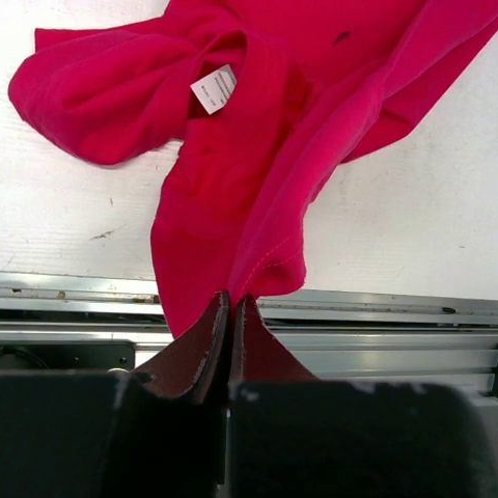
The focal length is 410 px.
Question: In the real world, how wide is the white label (millimetres)? Return JSON.
Answer: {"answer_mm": 33}

Question: What's the distance between the white label seen at (214,89) and the cloth seen at (265,125) (millimetres)? Return JSON.
Answer: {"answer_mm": 46}

